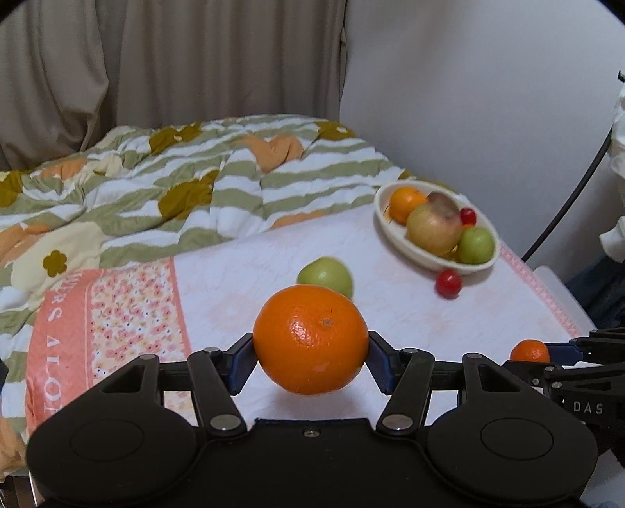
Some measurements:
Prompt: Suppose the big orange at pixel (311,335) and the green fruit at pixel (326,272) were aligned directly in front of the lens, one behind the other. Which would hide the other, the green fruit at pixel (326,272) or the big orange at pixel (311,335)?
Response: the big orange

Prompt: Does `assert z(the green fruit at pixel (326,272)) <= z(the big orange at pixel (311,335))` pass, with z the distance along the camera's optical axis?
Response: no

